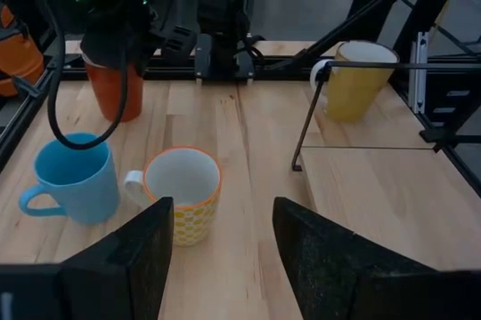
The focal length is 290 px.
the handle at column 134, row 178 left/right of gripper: Left
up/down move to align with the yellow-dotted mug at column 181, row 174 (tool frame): 7.2 cm down
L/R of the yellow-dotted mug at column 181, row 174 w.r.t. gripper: Left
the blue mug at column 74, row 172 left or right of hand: Left
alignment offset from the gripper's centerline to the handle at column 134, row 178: 8.8 cm left / 7.1 cm down
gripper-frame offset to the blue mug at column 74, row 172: 18.2 cm left / 8.6 cm down / 25.8 cm forward
